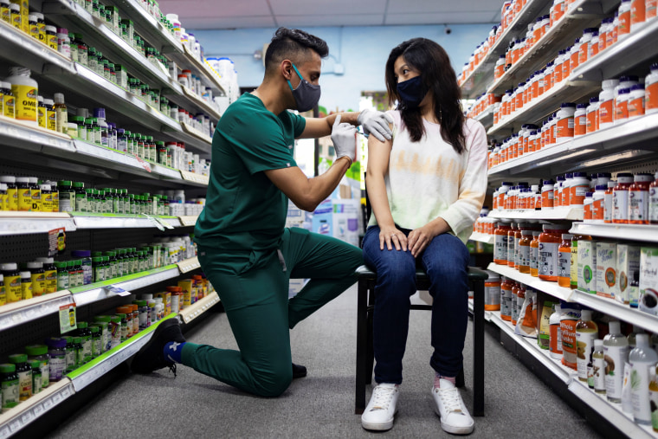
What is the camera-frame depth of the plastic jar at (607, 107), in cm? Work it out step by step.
Edge pixels: (609, 79), (604, 128)
Physical span parallel to the image plane ≈ 18.6 cm
Apparent span = √((609 - 604)² + (128 - 79)²) = 49 px
Focal length ≈ 480 px
Distance = focal length · physical span / apparent span = 480 · 18.6 / 49 = 182.2 cm
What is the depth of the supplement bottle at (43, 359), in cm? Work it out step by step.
Edge pixels: (38, 344), (42, 387)
Physical span parallel to the image plane ≈ 17.2 cm
Apparent span = √((42 - 38)² + (387 - 344)²) = 43 px
Distance = focal length · physical span / apparent span = 480 · 17.2 / 43 = 192.0 cm
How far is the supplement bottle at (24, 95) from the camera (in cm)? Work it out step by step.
Edge pixels: (18, 66), (31, 122)
Physical span parallel to the image plane ≈ 20.6 cm
Apparent span = √((31 - 18)² + (122 - 66)²) = 57 px
Distance = focal length · physical span / apparent span = 480 · 20.6 / 57 = 173.5 cm
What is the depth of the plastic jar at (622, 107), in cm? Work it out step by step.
Edge pixels: (622, 88), (621, 122)
Physical span parallel to the image plane ≈ 12.0 cm
Apparent span = √((622 - 621)² + (122 - 88)²) = 34 px
Distance = focal length · physical span / apparent span = 480 · 12.0 / 34 = 169.4 cm
